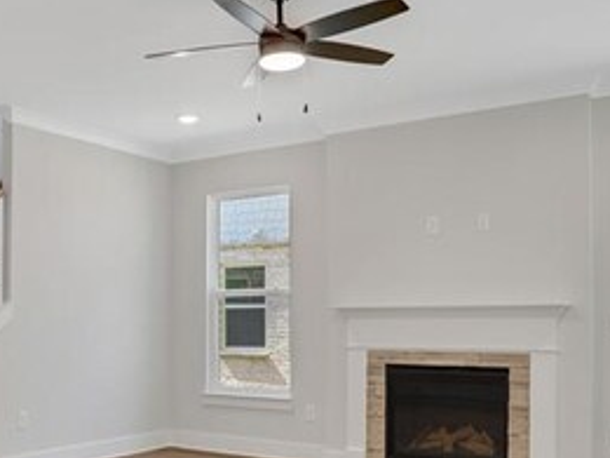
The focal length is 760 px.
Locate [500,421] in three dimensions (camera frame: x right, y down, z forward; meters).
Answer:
(1.36, 1.37, 5.46)

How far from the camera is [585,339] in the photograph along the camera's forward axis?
5.29m

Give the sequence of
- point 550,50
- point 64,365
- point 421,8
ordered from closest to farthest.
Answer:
point 421,8 → point 550,50 → point 64,365

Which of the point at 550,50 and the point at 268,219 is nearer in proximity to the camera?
the point at 550,50

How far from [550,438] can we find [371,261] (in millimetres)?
1794

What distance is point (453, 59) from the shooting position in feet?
16.3

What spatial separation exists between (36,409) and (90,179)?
197 cm

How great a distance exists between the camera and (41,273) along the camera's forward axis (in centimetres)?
578

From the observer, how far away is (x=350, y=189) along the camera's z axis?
6185 mm

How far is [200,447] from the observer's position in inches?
265

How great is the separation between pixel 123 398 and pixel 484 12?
4239 millimetres

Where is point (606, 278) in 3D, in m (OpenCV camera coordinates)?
(1.97, 0.35, 5.35)

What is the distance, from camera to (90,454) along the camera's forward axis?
6034 mm

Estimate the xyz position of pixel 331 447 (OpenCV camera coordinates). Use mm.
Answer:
(207, 1746, 5988)

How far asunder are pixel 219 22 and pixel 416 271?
8.38ft

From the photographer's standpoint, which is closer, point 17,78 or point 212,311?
point 17,78

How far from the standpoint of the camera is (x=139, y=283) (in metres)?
6.79

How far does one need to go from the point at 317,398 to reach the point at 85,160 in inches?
109

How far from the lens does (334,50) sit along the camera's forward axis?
3855 mm

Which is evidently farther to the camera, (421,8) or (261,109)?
(261,109)

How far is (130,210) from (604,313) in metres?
3.89

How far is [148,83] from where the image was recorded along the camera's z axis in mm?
5149

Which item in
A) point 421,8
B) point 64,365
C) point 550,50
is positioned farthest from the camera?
point 64,365
